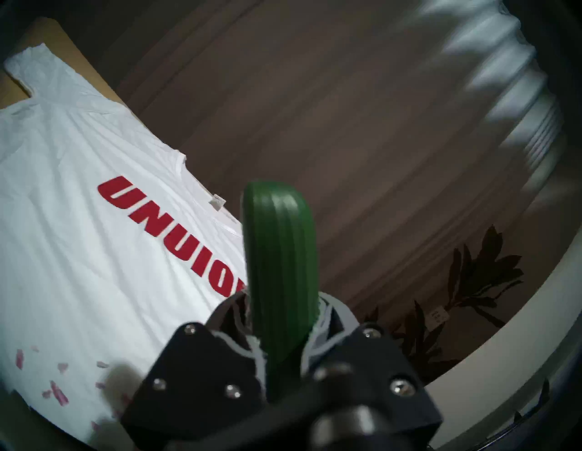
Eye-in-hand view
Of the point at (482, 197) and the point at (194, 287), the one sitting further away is the point at (482, 197).
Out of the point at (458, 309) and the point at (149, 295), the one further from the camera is the point at (458, 309).
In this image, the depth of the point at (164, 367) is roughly 0.06 m.
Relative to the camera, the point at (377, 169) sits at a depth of 1.04 m.
